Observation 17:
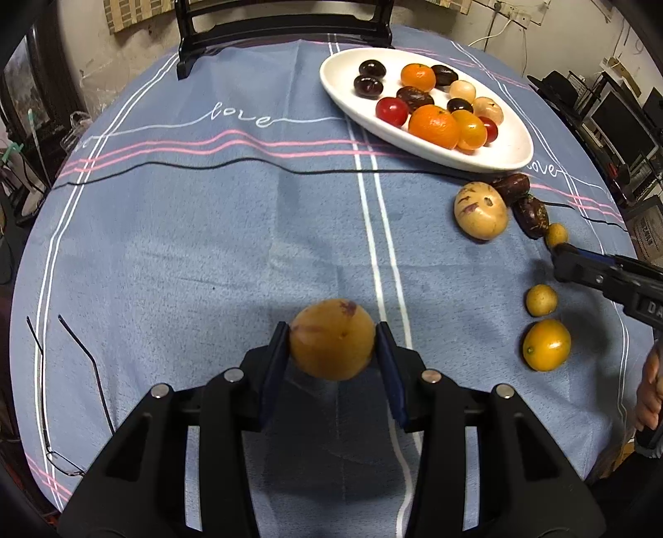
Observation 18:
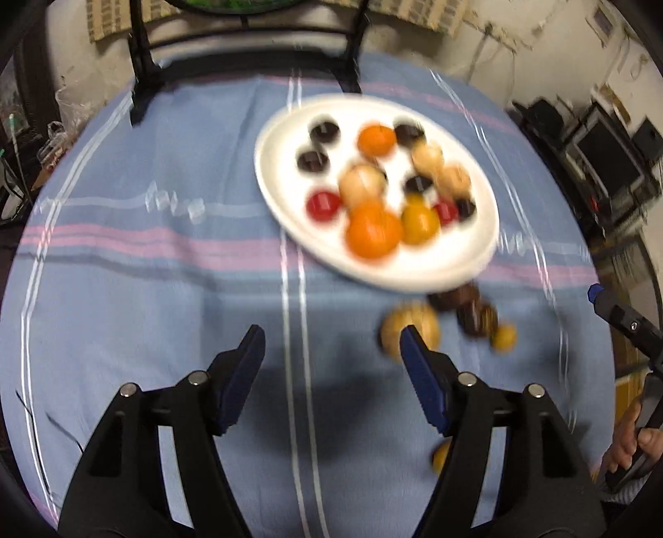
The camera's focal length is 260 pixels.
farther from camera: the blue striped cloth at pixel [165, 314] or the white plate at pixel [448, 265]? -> white plate
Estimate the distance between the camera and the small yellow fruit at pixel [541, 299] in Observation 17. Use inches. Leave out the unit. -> 5.6
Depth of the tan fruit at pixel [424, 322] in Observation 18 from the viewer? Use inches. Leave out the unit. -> 6.7
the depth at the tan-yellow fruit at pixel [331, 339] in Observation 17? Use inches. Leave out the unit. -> 4.1
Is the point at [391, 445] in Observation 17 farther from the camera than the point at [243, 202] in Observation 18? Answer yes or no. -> no
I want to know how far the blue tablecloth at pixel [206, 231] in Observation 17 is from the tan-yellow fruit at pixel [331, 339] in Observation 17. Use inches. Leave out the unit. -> 4.4
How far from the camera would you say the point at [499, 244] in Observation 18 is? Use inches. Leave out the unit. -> 10.0
